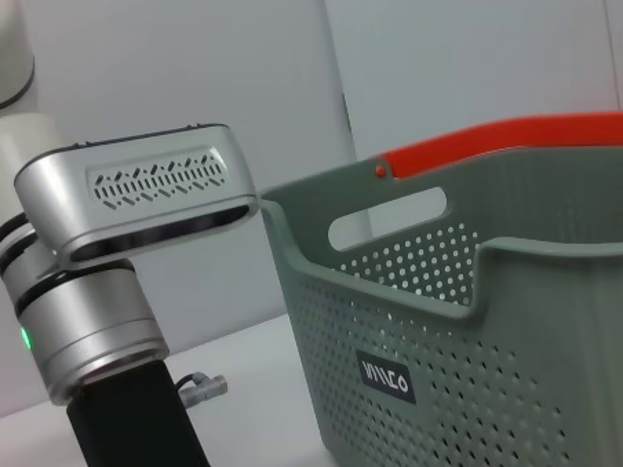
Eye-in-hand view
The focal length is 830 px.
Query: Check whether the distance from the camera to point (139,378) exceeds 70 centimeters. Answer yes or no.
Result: No
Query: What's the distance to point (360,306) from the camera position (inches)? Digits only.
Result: 18.6
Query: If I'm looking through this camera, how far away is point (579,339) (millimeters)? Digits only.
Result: 328
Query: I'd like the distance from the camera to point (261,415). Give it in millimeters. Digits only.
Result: 721
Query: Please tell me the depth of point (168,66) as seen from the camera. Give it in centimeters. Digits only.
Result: 88.3
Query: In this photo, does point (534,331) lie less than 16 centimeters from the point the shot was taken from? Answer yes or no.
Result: No
